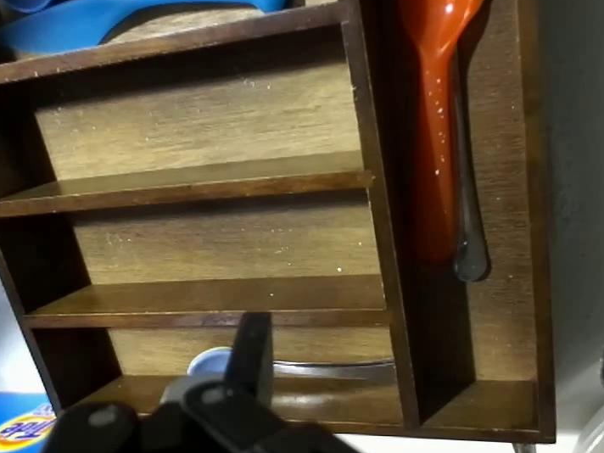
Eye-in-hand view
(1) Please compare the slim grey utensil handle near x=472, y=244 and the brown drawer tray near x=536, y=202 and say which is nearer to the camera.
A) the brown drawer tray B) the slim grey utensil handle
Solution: A) the brown drawer tray
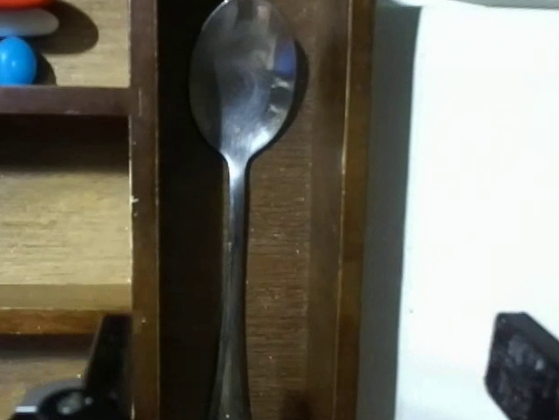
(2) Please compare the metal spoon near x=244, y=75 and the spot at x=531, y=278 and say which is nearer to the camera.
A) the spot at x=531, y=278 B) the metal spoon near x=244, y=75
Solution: B) the metal spoon near x=244, y=75
